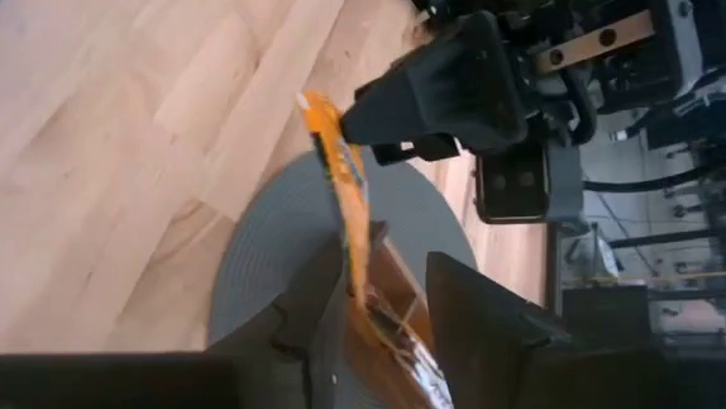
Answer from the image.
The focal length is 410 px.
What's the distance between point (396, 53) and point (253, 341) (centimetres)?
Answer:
Point (253, 341) lies at a distance from point (396, 53) of about 50.5 centimetres.
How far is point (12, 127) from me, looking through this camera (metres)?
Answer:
The camera is separated from point (12, 127) by 0.227 metres.
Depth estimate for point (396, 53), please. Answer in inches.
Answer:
The distance from the camera to point (396, 53) is 20.3 inches.
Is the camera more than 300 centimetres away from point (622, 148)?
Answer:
Yes
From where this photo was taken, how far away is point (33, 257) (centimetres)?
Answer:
Point (33, 257) has a depth from the camera of 22.3 centimetres.
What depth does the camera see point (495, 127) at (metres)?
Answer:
Point (495, 127) sits 0.185 metres from the camera.
